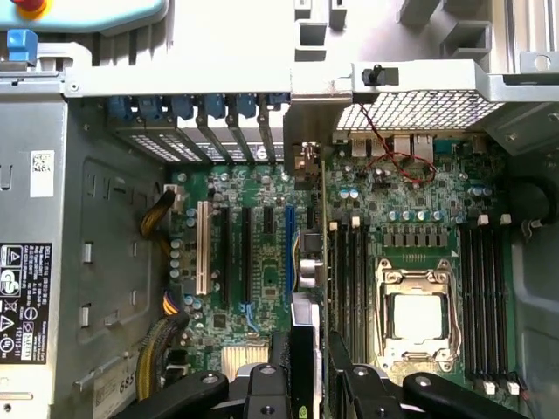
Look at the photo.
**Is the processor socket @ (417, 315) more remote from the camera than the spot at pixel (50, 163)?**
Yes

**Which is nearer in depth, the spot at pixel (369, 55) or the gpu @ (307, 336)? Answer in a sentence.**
It's the gpu @ (307, 336).

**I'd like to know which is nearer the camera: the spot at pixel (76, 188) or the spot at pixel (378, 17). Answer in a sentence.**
It's the spot at pixel (76, 188).

